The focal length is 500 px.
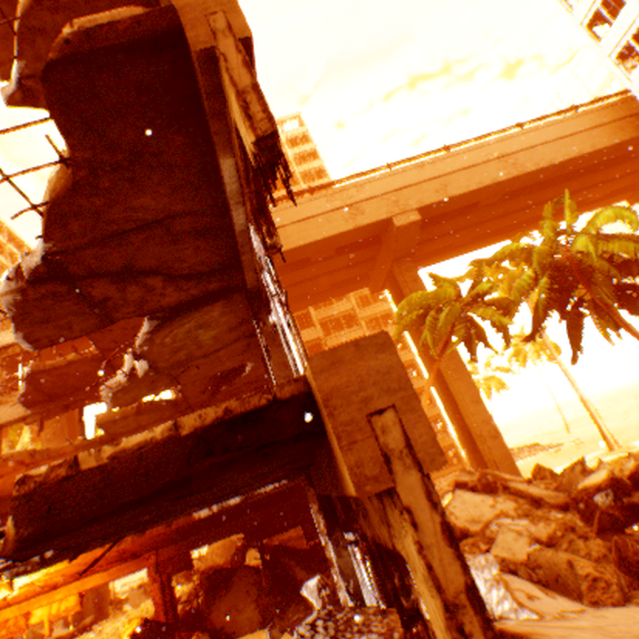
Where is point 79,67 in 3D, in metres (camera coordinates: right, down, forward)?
(-1.78, -1.87, 3.29)

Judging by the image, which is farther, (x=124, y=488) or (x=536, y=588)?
(x=536, y=588)

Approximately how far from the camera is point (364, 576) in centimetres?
655

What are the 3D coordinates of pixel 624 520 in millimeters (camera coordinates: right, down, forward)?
(6674, 4316, 12486)

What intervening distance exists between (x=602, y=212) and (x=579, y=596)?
1922cm

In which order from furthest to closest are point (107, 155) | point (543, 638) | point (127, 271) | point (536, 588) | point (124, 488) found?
point (536, 588) → point (127, 271) → point (107, 155) → point (543, 638) → point (124, 488)

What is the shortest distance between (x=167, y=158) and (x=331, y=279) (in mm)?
31926

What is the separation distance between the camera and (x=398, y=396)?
2.57 m

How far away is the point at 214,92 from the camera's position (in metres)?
3.64

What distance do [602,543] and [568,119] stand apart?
29.1 meters

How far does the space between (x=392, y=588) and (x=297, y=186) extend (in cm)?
5514

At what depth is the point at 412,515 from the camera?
2.41 m

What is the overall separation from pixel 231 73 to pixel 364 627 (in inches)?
212

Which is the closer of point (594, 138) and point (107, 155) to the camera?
point (107, 155)

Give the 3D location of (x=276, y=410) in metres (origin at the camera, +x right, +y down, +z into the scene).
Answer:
(-0.26, 0.49, 2.87)

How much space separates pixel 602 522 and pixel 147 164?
1196cm

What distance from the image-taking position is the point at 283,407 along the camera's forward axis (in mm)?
2874

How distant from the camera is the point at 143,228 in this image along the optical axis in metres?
5.60

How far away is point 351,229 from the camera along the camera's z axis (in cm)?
2970

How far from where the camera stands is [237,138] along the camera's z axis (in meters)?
3.76

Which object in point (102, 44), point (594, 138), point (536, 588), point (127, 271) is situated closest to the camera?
point (102, 44)

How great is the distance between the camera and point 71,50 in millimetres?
3225

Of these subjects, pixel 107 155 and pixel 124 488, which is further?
pixel 107 155
